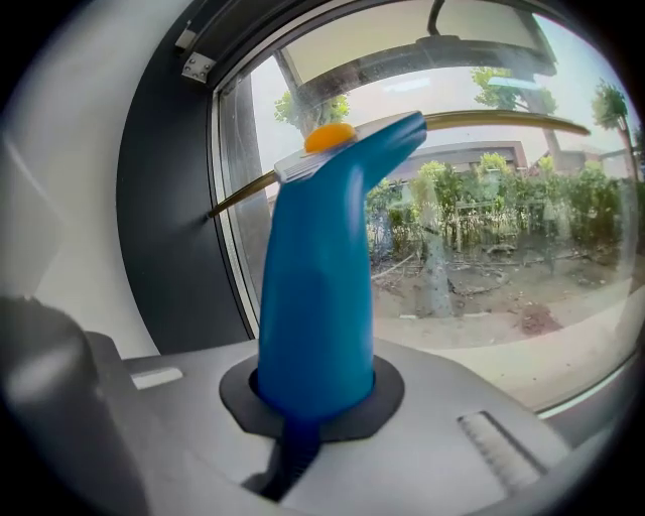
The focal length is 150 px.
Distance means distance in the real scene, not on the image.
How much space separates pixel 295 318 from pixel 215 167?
0.224 metres

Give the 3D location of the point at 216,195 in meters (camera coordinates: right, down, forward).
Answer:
(-0.135, -0.076, 0.168)

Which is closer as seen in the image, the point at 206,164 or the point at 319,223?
the point at 319,223

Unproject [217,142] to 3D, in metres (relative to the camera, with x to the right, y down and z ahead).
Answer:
(-0.147, -0.158, 0.163)

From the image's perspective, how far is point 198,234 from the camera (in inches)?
5.86

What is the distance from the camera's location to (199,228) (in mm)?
150

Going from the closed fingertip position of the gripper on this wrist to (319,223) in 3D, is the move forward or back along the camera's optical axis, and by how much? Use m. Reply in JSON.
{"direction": "back", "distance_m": 0.053}

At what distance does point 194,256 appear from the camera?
0.143 metres

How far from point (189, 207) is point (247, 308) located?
0.151 meters

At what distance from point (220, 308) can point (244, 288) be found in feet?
0.140

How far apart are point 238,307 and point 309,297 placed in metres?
0.186

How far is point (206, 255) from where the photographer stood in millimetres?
156

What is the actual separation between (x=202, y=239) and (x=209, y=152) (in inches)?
4.71

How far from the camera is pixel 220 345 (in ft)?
0.507

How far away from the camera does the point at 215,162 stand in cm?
16.4

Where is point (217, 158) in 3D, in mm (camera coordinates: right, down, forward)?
(-142, -131, 166)

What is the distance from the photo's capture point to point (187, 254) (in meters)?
0.138

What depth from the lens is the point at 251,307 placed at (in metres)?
0.202

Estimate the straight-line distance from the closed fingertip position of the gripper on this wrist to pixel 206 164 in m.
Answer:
0.227

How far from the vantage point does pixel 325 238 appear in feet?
0.172
